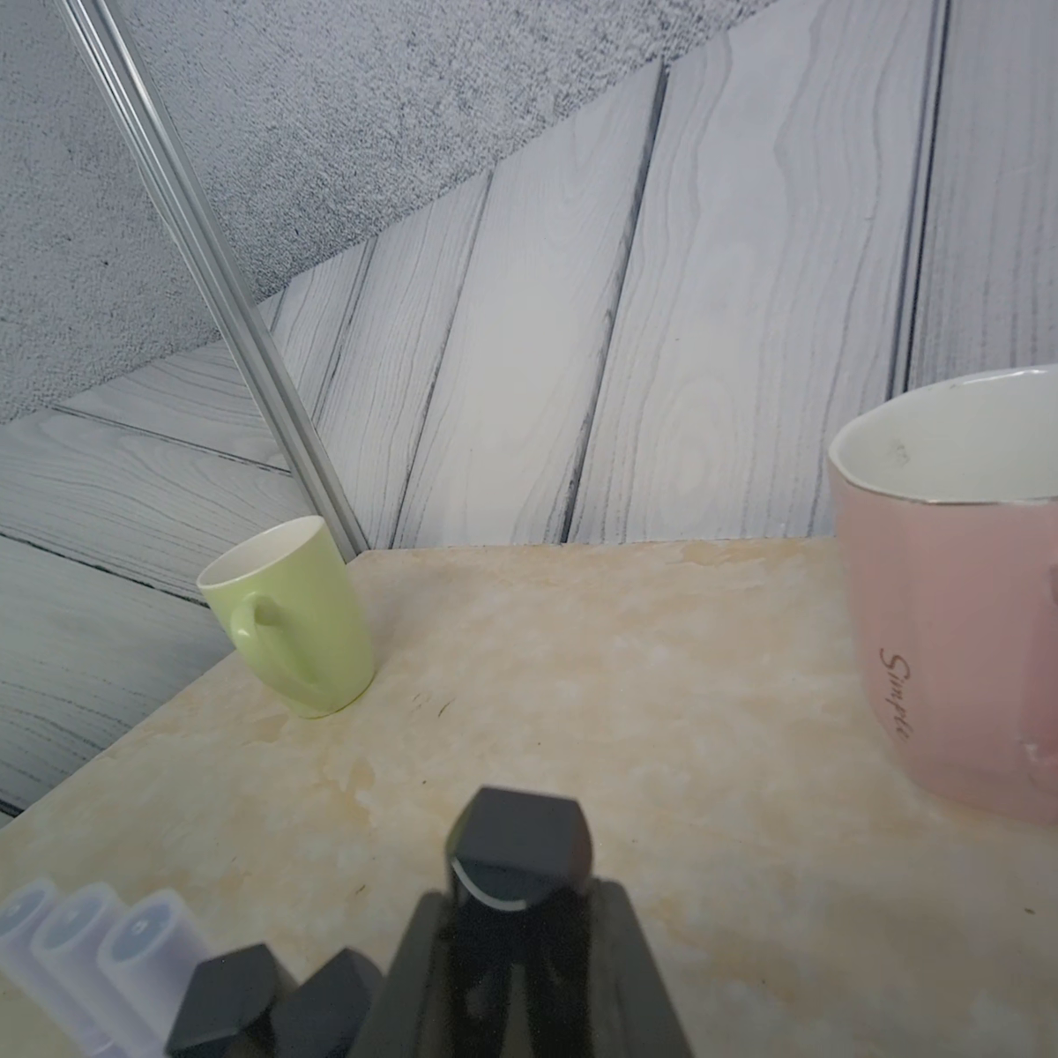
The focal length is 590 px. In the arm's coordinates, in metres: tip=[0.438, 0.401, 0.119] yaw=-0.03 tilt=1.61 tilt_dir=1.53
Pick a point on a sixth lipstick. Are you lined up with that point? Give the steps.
Sixth lipstick: pixel (518, 849)
Where the gripper would land if lowered straight down: (508, 903)
Error right in the picture ≈ 0.007 m
Error up in the picture ≈ -0.004 m
Picture right, in the arm's axes = (cos(yaw), sin(yaw)) = (cos(-0.03), sin(-0.03)) = (1.000, -0.030)
Picture up, in the arm's axes = (-sin(yaw), cos(yaw)) = (0.030, 1.000)
Move = error right × picture right + error up × picture up = 0.007 × (1.000, -0.030) + (-0.004) × (0.030, 1.000) = (0.007, -0.004) m
Target = tip + move = (0.438, 0.401) + (0.007, -0.004) = (0.445, 0.397) m
Distance to move = √(0.007² + (-0.004)²) = 0.008 m
Lined up (within 0.02 m)? 0.008 < 0.02, so yes
